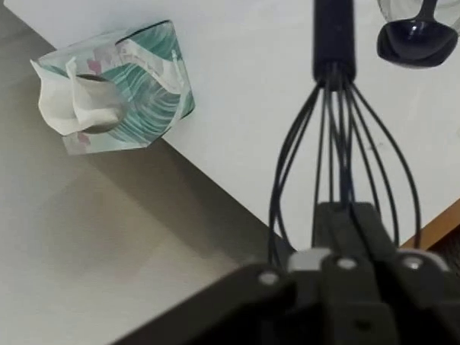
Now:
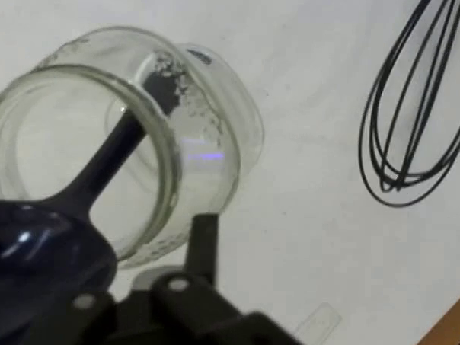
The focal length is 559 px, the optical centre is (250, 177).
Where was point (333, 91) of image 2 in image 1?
out of view
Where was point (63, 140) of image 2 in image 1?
out of view
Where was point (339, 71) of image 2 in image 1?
out of view
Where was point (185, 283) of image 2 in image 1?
on the gripper
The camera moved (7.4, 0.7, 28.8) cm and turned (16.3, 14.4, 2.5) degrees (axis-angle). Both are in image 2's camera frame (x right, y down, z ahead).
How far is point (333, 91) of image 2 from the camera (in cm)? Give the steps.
In image 1: out of view, so can't triangulate
Depth ≈ 32.9 cm
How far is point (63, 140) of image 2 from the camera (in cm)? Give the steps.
In image 1: out of view, so can't triangulate
Depth ≈ 35.0 cm
